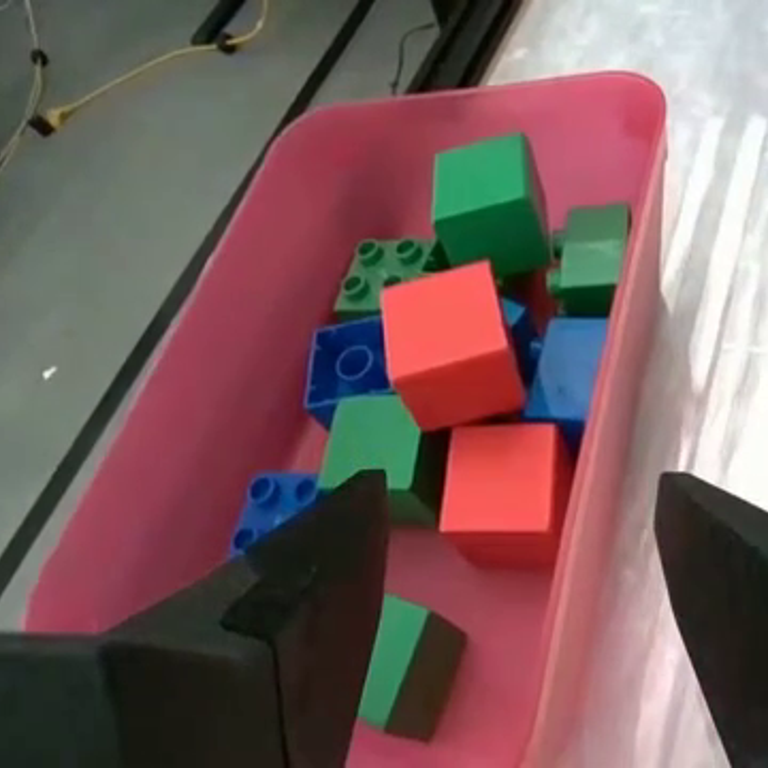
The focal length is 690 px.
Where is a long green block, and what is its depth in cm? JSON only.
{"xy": [489, 190], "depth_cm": 20.3}
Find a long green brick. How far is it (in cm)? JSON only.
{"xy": [389, 263], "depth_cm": 25.1}
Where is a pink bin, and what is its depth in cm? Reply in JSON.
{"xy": [218, 427], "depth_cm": 21.3}
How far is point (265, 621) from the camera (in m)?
0.06
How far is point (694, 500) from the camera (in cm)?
9.1
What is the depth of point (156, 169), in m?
2.10
